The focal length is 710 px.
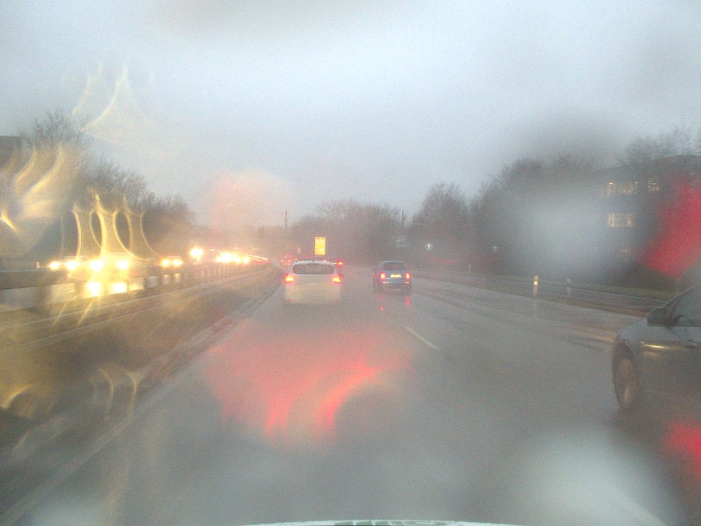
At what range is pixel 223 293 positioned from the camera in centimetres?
2597

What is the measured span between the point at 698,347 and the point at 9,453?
583 centimetres

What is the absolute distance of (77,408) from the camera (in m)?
6.99

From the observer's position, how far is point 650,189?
4754 centimetres

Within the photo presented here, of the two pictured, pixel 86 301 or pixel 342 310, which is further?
pixel 342 310

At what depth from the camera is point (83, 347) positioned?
10.2 meters

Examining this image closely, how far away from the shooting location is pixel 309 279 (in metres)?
19.4

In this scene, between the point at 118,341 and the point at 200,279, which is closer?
the point at 118,341

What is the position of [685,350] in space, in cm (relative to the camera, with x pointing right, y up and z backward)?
(301, -75, -635)

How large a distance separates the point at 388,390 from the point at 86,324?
13.1 feet

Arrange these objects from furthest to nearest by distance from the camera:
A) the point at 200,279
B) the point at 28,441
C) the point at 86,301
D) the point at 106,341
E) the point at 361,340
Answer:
the point at 200,279
the point at 361,340
the point at 106,341
the point at 86,301
the point at 28,441

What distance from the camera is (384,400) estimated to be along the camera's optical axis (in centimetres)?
779

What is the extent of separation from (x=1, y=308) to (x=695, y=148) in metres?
44.3

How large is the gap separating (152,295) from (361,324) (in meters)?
6.78

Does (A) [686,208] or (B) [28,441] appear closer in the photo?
(B) [28,441]

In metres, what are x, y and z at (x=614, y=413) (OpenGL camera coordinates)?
(2.76, -1.50, -7.39)

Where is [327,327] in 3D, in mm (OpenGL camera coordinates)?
(-626, -1695, -19450)

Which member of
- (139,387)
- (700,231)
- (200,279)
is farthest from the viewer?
(700,231)

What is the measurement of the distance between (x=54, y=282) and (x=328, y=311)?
1154cm

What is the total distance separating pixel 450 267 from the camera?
63079mm

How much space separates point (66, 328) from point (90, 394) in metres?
1.18

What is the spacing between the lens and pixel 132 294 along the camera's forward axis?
42.0 feet

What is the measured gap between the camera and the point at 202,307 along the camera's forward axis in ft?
67.0
